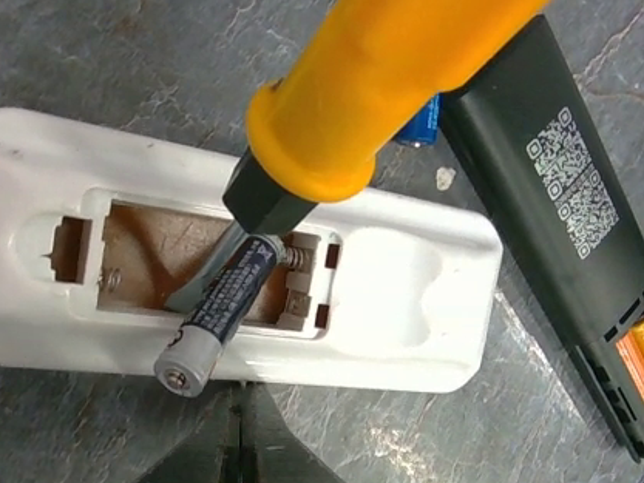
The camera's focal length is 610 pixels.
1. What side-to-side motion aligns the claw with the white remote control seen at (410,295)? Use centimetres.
right: 4.0
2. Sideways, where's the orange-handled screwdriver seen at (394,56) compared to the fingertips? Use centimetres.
right: 1.7
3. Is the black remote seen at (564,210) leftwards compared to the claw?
Nope.
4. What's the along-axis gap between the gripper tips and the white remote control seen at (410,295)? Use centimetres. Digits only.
1.5
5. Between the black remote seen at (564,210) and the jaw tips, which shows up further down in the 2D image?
The jaw tips.
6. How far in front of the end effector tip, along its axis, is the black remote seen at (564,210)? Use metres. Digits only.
0.049
